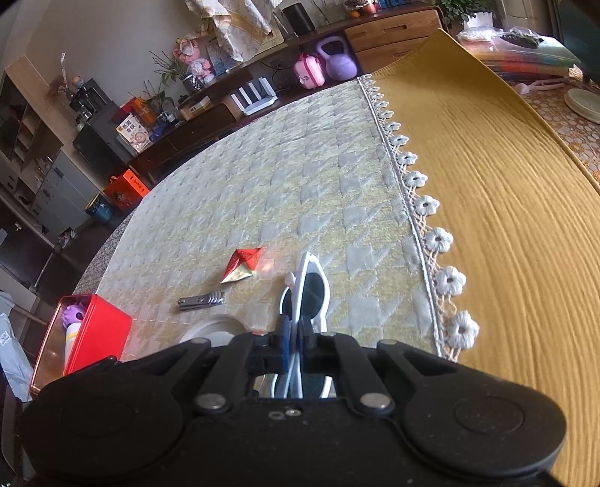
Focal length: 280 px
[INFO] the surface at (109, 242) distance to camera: 545 mm.
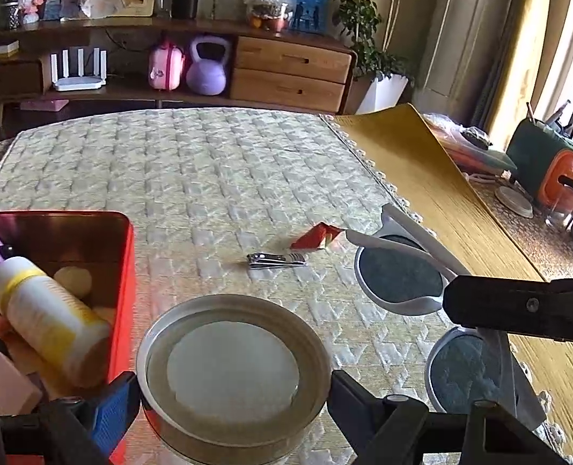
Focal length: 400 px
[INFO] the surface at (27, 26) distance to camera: 1388 mm.
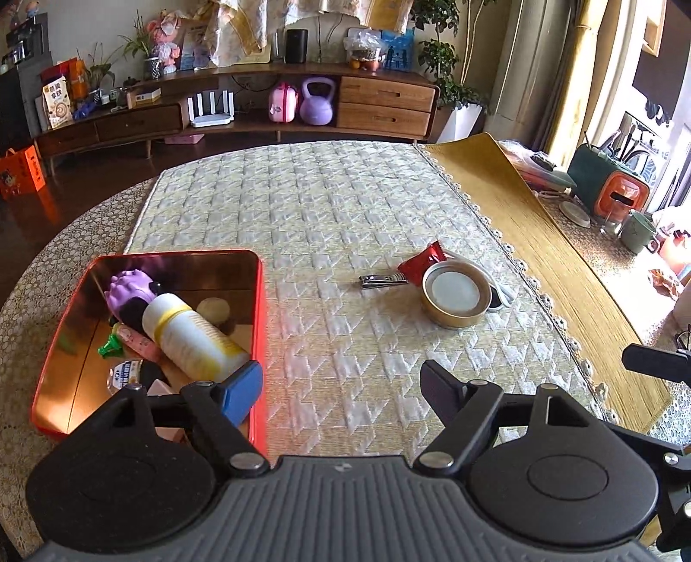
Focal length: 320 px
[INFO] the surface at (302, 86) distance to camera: 1427 mm.
